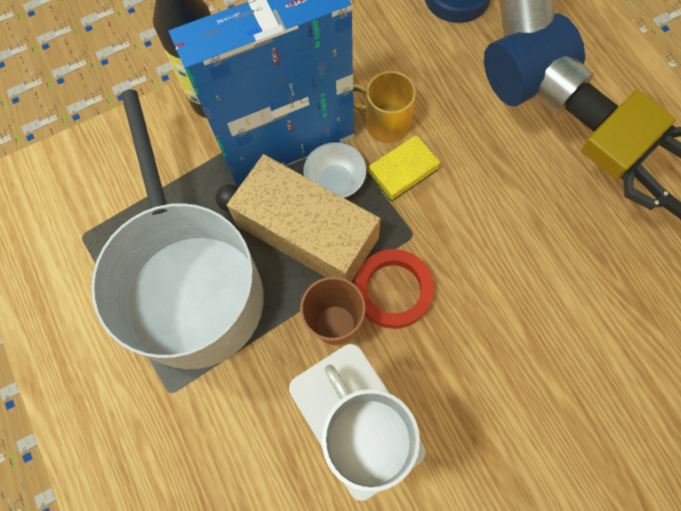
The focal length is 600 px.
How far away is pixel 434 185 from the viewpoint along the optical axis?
0.912 meters

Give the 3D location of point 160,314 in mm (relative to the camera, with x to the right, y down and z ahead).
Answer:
(-254, 83, 855)

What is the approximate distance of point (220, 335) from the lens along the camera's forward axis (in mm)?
730

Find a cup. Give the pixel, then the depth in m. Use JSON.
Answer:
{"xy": [332, 310], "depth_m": 0.850}

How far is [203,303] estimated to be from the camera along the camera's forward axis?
33.80 inches

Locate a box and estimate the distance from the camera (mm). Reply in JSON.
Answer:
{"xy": [272, 78], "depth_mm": 723}

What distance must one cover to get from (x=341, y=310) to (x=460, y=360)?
178 millimetres

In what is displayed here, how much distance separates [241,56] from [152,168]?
0.710 ft

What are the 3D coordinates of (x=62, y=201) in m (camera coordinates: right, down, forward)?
(-0.422, -0.081, 0.922)

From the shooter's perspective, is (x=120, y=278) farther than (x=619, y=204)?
No

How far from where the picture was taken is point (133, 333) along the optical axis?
0.841m

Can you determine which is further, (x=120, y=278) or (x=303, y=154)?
(x=303, y=154)

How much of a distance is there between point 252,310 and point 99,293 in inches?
7.58

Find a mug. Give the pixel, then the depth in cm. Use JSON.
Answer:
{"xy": [368, 437], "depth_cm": 57.8}

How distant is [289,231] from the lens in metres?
0.810

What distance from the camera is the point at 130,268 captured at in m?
0.849

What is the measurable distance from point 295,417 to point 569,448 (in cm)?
36.2

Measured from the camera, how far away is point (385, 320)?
2.697 feet

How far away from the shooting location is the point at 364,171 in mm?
887
